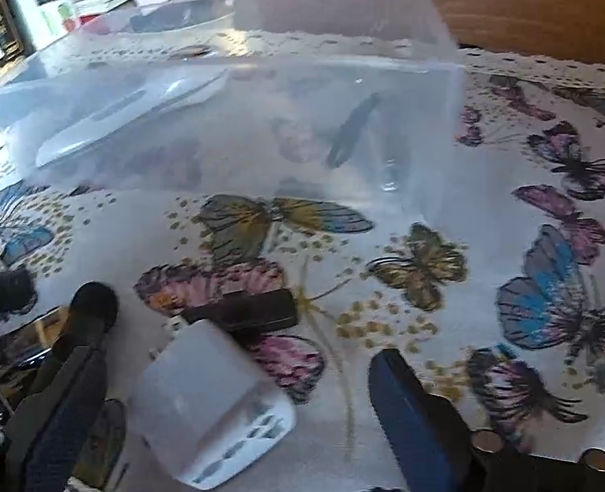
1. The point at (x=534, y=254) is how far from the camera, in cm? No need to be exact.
approximately 17cm
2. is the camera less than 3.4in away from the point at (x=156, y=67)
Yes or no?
no
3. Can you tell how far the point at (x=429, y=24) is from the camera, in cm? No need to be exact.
approximately 19cm
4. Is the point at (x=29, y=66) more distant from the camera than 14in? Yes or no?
no
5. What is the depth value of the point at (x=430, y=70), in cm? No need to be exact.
approximately 14cm
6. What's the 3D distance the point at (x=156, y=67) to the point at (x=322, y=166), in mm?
approximately 84mm
